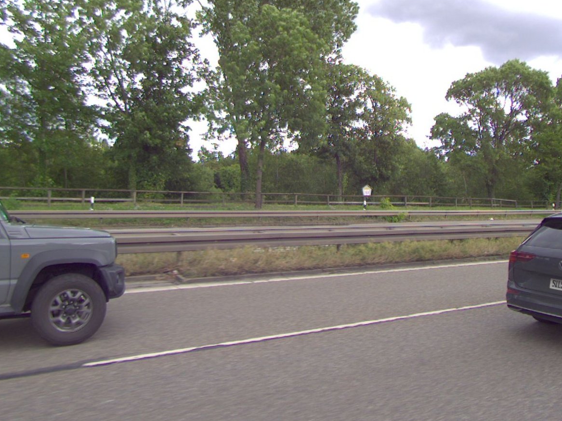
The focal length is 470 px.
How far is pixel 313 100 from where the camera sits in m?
26.0

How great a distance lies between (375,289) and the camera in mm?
7665

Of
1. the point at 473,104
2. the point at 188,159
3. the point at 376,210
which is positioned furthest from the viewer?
the point at 473,104

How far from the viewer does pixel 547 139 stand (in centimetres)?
4370

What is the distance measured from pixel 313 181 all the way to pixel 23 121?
82.0 feet

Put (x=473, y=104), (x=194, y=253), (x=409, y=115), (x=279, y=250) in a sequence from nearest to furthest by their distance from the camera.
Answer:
(x=194, y=253)
(x=279, y=250)
(x=409, y=115)
(x=473, y=104)

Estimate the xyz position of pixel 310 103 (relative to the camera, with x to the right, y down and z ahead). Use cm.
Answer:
(164, -571, 2611)

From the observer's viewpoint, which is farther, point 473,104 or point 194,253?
point 473,104

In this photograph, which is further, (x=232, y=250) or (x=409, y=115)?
(x=409, y=115)

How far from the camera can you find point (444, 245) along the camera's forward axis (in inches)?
472

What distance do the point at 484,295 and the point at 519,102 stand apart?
52.2 m

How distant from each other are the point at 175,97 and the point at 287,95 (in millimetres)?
6990

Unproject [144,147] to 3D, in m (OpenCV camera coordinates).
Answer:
(-8.51, -3.77, 29.58)

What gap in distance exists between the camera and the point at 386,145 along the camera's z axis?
39.5 m

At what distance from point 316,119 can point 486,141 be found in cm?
2530

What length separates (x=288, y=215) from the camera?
26.4 metres

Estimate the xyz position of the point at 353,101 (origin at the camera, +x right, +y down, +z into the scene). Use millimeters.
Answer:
(6165, -8835, 39666)

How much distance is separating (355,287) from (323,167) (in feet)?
130

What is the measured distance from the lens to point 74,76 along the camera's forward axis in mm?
28502

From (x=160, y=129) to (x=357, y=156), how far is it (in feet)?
73.2

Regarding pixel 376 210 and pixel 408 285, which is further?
pixel 376 210

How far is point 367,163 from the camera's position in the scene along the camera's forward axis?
40373 millimetres

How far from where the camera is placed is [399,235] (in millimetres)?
12110
